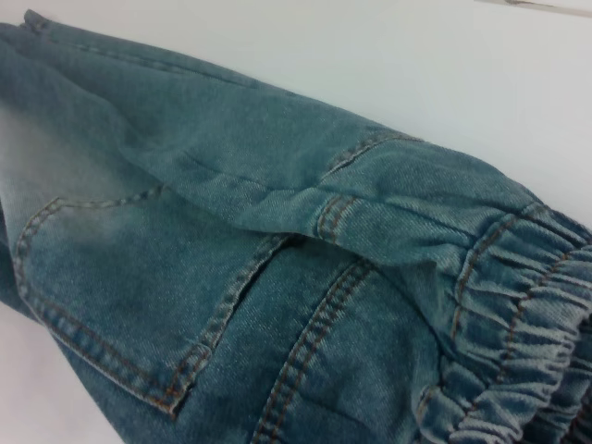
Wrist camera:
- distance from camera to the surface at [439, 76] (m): 0.309
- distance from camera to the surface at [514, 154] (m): 0.273
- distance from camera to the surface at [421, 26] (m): 0.330
